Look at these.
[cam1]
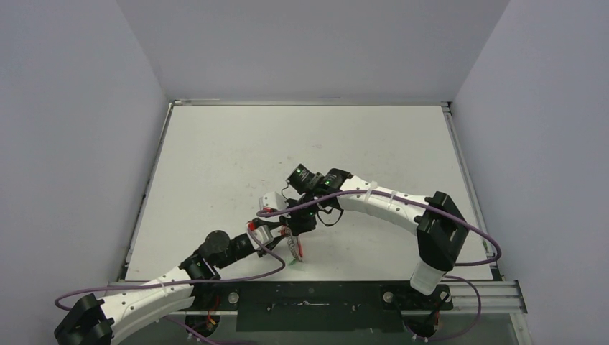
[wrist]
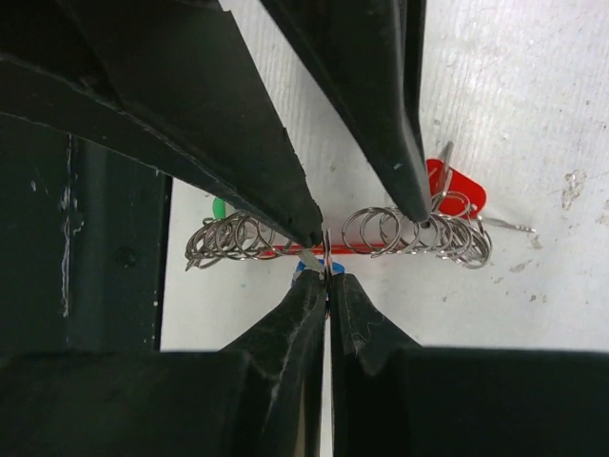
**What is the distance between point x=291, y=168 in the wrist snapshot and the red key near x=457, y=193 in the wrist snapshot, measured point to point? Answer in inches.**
4.9 inches

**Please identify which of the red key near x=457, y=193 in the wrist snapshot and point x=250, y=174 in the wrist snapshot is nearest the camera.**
point x=250, y=174 in the wrist snapshot

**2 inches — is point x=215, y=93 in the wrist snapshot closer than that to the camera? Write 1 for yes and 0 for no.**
0

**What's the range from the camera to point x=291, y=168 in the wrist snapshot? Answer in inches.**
5.0 inches

